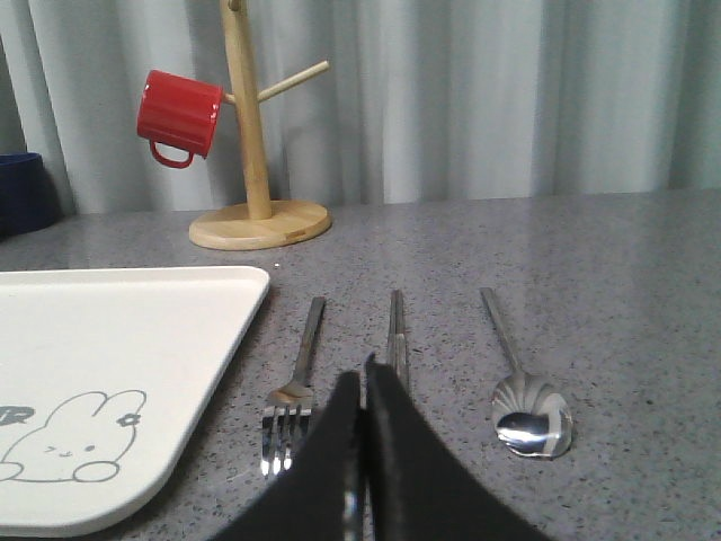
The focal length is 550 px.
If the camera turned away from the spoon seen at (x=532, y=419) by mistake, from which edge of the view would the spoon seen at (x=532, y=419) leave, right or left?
Right.
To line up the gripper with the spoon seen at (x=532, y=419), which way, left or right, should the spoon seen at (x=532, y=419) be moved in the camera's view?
Left.
